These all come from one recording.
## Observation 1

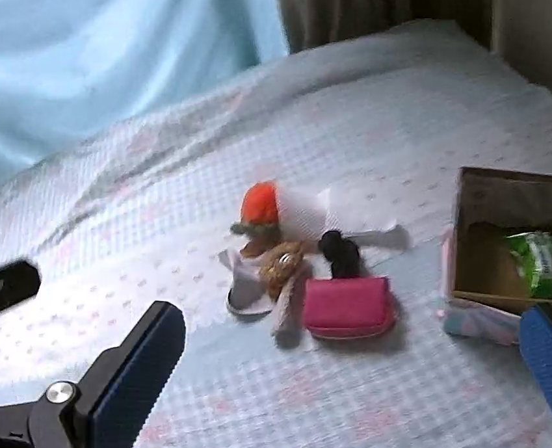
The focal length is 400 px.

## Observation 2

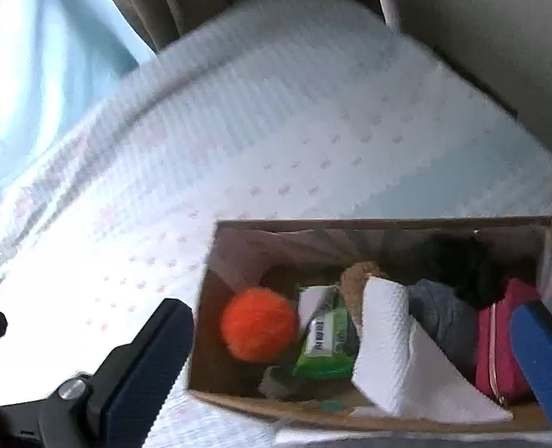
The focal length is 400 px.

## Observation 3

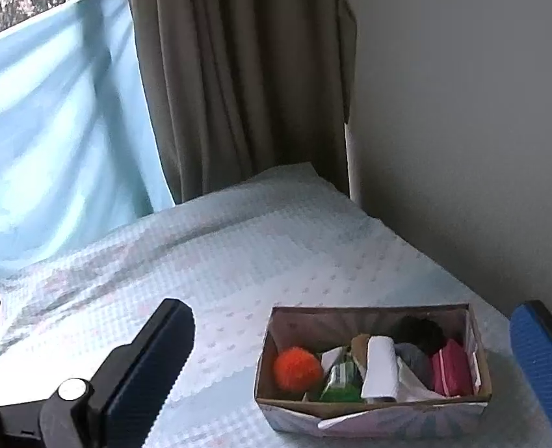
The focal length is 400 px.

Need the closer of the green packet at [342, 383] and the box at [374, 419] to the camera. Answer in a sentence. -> In the comparison between the green packet at [342, 383] and the box at [374, 419], the closer to the camera is the box.
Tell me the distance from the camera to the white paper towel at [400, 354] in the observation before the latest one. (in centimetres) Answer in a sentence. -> The depth of the white paper towel at [400, 354] in the observation before the latest one is 26.6 cm.
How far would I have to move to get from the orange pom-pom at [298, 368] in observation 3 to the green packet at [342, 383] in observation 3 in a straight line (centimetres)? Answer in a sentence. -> The vector from the orange pom-pom at [298, 368] in observation 3 to the green packet at [342, 383] in observation 3 has a length of 6.7 cm.
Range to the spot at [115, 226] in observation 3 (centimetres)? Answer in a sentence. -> The distance between the lens and the spot at [115, 226] in observation 3 is 122.9 cm.
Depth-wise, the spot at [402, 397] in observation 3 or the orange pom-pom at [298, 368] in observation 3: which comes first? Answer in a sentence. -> In the comparison between the spot at [402, 397] in observation 3 and the orange pom-pom at [298, 368] in observation 3, the closer to the camera is the spot at [402, 397] in observation 3.
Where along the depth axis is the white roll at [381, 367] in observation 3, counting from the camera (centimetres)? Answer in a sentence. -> The camera is separated from the white roll at [381, 367] in observation 3 by 50.0 cm.
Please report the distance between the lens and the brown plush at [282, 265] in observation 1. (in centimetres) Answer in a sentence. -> The brown plush at [282, 265] in observation 1 lies at roughly 49.0 cm from the camera.
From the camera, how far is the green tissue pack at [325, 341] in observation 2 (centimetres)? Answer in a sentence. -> The depth at the green tissue pack at [325, 341] in observation 2 is 34.2 cm.
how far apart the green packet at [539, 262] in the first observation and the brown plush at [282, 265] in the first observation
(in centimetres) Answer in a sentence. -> A string stretched from the green packet at [539, 262] in the first observation to the brown plush at [282, 265] in the first observation would measure 30.2 cm.
